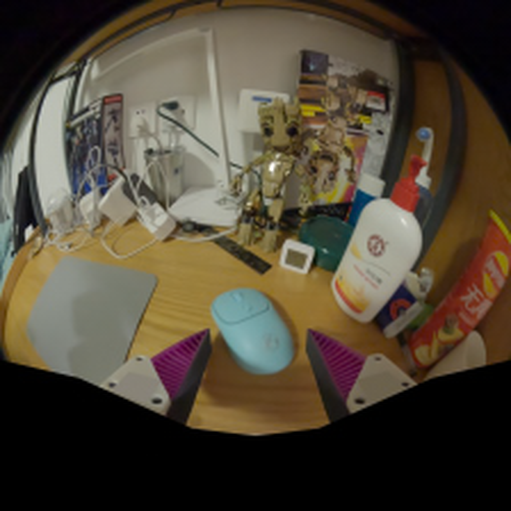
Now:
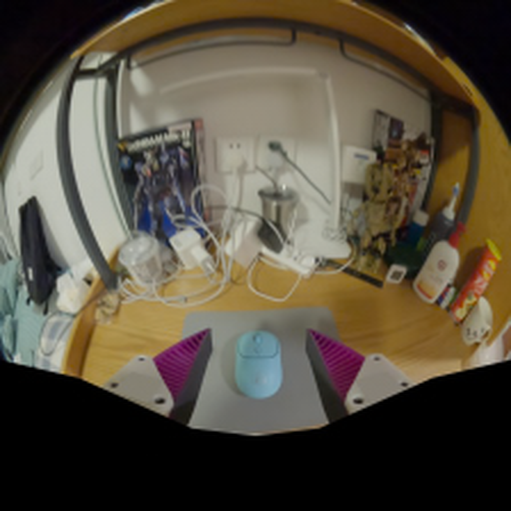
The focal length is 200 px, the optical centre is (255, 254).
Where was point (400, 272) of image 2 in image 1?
[303, 255]
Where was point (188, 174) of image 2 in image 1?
[96, 141]
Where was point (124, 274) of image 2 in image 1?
[50, 225]
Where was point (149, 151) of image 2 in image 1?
[79, 126]
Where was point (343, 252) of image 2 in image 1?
[228, 219]
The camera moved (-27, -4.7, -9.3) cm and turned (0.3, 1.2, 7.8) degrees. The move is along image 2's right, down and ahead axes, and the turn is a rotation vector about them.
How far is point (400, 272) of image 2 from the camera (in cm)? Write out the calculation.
In image 1: (303, 255)
Lens distortion: too large to triangulate
Depth by eye ≈ 36.6 cm
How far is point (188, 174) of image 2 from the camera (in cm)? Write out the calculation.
In image 1: (96, 141)
Lens distortion: too large to triangulate
Depth by eye ≈ 36.6 cm
